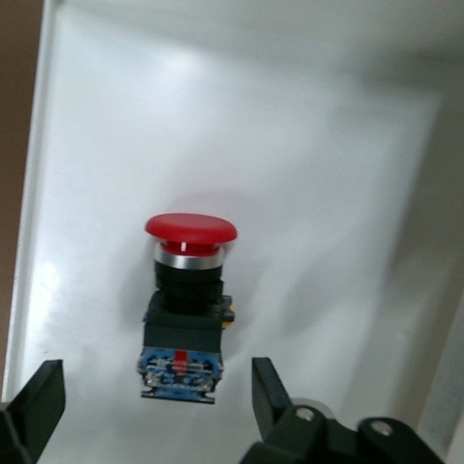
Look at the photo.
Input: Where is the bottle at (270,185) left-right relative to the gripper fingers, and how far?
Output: I don't see the bottle anywhere in the frame.
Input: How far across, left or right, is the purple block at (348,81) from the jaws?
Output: I don't see the purple block anywhere in the frame.
